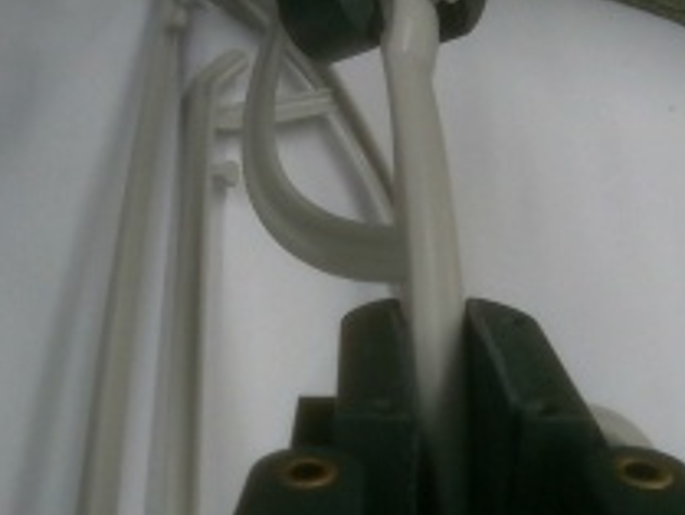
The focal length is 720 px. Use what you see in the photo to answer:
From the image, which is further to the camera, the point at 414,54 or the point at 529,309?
the point at 529,309

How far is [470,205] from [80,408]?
17.4 centimetres

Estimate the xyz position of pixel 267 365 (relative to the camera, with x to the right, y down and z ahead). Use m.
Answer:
(-0.025, 0.037, 0.241)

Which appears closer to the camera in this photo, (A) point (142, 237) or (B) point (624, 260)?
(A) point (142, 237)

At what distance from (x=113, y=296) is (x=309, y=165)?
0.309 ft

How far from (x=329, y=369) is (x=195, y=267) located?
5.8 cm

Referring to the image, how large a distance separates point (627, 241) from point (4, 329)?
0.26 meters

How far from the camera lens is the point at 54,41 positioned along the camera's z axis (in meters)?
0.28

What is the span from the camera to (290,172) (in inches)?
11.14

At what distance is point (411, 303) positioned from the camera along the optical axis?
0.10 meters

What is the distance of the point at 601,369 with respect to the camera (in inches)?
11.17

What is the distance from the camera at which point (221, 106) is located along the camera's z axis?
0.28 meters

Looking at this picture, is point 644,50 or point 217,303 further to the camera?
point 644,50

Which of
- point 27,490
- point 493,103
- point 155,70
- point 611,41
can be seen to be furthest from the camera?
point 611,41

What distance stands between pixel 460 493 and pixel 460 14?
99mm

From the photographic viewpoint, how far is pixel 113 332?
9.05 inches

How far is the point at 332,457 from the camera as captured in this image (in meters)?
0.07

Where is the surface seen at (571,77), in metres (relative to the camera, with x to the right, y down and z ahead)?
(0.116, -0.091, 0.364)

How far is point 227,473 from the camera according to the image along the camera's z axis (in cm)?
22.0

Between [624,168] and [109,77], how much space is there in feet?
0.77

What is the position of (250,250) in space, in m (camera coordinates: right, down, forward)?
(-0.033, -0.002, 0.260)

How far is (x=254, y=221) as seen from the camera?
267 mm

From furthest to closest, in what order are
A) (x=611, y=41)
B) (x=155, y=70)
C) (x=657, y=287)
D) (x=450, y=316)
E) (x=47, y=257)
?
(x=611, y=41) → (x=657, y=287) → (x=155, y=70) → (x=47, y=257) → (x=450, y=316)
